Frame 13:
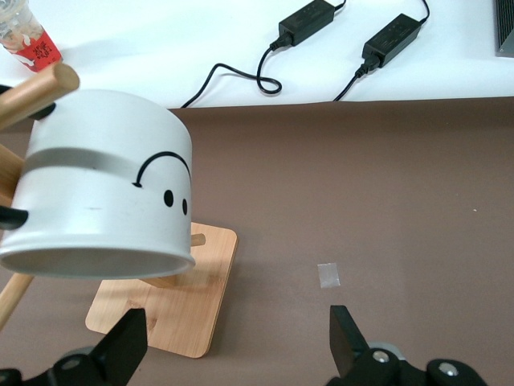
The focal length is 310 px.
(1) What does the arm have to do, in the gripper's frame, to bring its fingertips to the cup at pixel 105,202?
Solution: left 0.058 m / up 0.062 m / back 0.022 m
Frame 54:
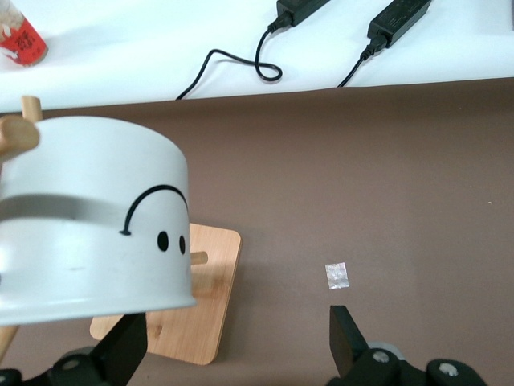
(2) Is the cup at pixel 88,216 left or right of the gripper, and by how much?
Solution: left 0.058 m
